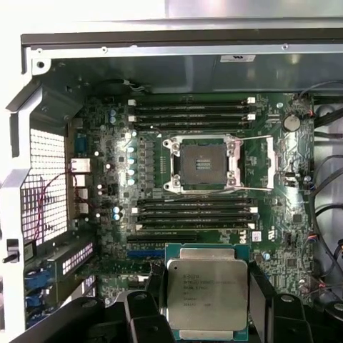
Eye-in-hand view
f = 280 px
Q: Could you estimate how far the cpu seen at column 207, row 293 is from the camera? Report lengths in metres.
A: 0.142 metres
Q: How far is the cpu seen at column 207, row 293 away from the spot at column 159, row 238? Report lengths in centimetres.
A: 22.6 centimetres
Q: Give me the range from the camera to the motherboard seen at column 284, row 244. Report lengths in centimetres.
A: 35.2 centimetres
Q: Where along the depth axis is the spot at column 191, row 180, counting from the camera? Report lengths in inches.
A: 14.2 inches
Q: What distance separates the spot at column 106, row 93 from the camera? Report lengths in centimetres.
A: 35.1 centimetres
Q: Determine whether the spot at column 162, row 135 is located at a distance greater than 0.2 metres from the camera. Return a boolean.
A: True
